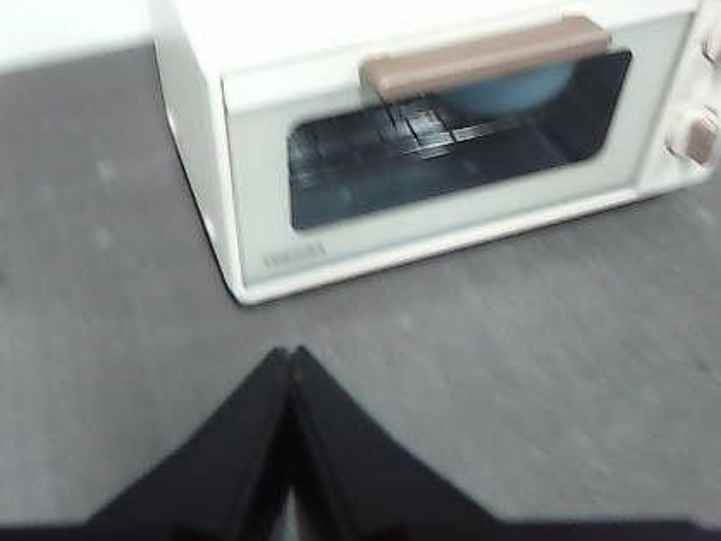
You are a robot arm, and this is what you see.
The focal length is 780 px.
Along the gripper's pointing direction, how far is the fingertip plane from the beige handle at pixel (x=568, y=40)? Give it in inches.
~12.2 in.

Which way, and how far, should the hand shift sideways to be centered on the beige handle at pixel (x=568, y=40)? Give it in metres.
0.145 m to the right.

